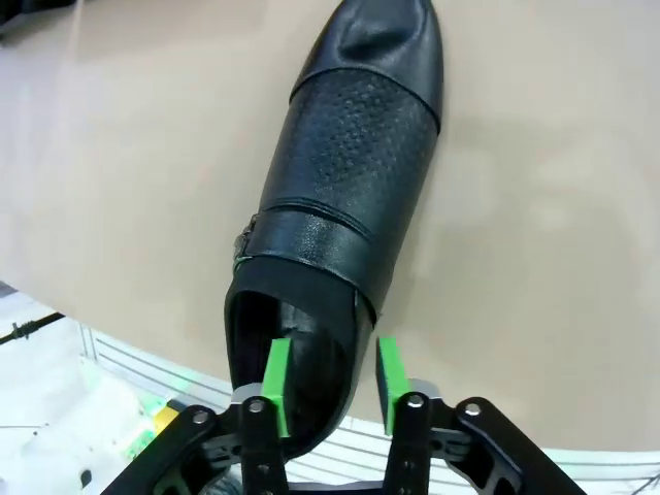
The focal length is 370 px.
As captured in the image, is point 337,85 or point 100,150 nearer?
point 337,85

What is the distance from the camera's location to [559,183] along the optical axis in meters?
0.185

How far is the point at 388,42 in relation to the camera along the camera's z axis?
161mm

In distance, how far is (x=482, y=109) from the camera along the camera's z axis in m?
0.189

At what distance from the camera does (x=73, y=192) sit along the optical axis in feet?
1.008

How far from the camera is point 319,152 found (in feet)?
0.525

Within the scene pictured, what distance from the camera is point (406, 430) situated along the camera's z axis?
0.301ft

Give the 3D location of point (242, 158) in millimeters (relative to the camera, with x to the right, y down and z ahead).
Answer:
(-60, -65, 241)

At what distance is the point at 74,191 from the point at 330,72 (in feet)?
0.950

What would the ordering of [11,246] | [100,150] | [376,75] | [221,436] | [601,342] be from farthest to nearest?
[11,246], [100,150], [601,342], [376,75], [221,436]

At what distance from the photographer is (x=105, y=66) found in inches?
10.22

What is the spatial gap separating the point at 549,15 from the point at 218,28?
217mm

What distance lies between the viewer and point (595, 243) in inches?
7.30

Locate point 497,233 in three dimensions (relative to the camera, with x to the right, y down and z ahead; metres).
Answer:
(0.097, -0.013, 0.204)

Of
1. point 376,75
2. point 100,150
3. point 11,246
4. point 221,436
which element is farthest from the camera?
point 11,246

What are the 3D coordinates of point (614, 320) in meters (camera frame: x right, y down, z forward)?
(0.182, 0.042, 0.191)

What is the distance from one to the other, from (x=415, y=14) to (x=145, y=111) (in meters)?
0.213

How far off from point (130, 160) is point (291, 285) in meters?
0.218

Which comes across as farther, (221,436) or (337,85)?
(337,85)

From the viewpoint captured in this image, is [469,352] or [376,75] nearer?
[376,75]

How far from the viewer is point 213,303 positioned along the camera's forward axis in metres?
0.280

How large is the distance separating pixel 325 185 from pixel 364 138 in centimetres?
2.8

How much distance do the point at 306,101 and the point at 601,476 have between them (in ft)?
1.842
